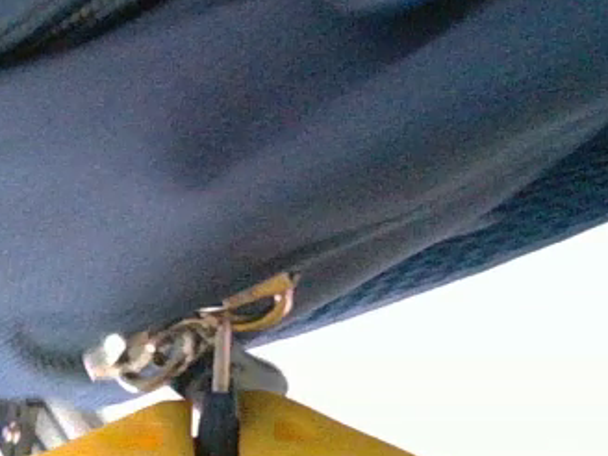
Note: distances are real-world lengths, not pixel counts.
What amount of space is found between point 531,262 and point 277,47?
165 millimetres

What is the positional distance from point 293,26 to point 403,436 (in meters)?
0.213

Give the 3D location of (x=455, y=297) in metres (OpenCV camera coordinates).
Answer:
(0.049, 0.022, 0.254)

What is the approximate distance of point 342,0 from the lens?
0.087 meters

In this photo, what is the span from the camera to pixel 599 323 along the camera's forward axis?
0.726 feet

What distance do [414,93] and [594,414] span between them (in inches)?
6.67

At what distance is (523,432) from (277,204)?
0.596 feet

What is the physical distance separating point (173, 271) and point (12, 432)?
492 mm

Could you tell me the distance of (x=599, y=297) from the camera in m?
0.220

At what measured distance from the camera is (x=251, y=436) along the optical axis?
8.2cm

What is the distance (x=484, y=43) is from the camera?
86 mm

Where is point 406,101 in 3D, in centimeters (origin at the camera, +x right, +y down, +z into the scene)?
(1.2, -1.5, 8.6)

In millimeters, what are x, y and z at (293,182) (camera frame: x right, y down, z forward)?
(-1, -5, 86)

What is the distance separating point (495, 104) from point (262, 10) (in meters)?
0.030

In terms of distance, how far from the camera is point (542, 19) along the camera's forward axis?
87mm

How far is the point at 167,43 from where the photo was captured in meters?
0.089

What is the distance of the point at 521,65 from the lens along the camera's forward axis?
8.7cm

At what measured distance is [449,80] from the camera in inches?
3.38
